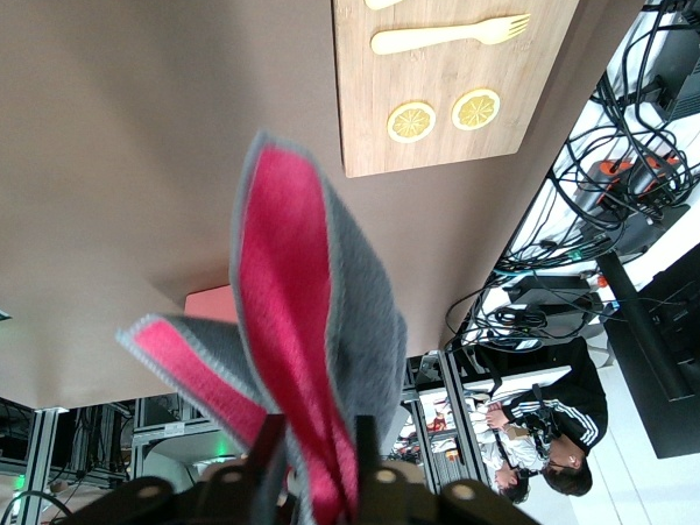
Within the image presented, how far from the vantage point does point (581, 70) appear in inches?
20.70

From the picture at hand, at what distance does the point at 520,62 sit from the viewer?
49.9cm

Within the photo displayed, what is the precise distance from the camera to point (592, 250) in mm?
867

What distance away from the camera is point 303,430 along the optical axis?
145 mm

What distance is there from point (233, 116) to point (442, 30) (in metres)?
0.236

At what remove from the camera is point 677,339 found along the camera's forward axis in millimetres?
812

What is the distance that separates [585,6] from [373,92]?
0.228m

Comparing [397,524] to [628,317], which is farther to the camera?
[628,317]

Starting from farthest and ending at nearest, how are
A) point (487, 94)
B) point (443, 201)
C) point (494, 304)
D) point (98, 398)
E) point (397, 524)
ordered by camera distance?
point (98, 398)
point (494, 304)
point (443, 201)
point (487, 94)
point (397, 524)

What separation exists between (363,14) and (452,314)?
0.806m

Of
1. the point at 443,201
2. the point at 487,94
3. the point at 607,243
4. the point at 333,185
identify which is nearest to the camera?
the point at 487,94

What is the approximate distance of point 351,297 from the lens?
0.172 metres

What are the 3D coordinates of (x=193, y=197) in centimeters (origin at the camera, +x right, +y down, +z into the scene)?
(-20.7, -8.6, 59.8)

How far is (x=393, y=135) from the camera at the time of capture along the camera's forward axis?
560 mm

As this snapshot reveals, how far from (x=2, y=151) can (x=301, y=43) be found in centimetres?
34.7

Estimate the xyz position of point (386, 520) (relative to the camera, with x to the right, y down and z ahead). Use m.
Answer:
(0.007, 0.054, 0.092)

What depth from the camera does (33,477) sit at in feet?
3.795

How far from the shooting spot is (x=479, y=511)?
0.101 meters

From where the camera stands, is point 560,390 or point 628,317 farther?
point 560,390

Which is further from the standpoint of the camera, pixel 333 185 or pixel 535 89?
pixel 333 185

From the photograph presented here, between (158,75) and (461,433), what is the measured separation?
115.9 centimetres

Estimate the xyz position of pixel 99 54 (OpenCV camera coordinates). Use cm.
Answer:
(-23.1, -19.2, 41.6)

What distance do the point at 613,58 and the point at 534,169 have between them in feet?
0.572
